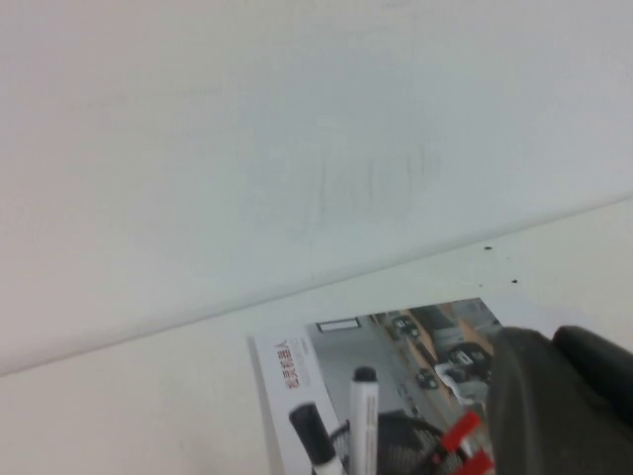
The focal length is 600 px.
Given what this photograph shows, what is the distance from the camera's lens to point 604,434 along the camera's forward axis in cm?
7.1

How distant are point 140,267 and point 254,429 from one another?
0.180 m

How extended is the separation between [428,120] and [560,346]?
48.9 cm

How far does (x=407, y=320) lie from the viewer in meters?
0.566

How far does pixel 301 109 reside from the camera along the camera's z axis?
514mm

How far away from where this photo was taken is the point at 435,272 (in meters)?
0.644

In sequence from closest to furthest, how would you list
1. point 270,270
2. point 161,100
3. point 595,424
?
point 595,424, point 161,100, point 270,270

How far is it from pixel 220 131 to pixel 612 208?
1.670 ft

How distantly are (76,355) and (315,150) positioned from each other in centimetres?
29.8

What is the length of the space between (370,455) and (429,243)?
352mm

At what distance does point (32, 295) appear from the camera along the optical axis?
52.4 cm

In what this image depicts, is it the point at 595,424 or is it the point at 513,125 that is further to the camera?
the point at 513,125

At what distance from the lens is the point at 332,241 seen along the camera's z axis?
604mm

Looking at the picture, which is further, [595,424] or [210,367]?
[210,367]

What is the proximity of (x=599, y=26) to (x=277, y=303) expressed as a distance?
0.412m

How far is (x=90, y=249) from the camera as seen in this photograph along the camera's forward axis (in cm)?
51.9

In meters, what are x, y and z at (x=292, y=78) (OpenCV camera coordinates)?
(-0.015, -0.137, 0.494)

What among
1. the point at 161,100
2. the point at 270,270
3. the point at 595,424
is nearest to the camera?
the point at 595,424

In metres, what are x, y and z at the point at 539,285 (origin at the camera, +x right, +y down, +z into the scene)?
(0.232, 0.040, 0.611)

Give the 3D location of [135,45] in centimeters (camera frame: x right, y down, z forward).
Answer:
(-12.7, -14.5, 43.6)

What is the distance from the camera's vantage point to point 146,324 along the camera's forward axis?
0.577 metres

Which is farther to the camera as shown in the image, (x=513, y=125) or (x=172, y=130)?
(x=513, y=125)

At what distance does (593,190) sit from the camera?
707 mm
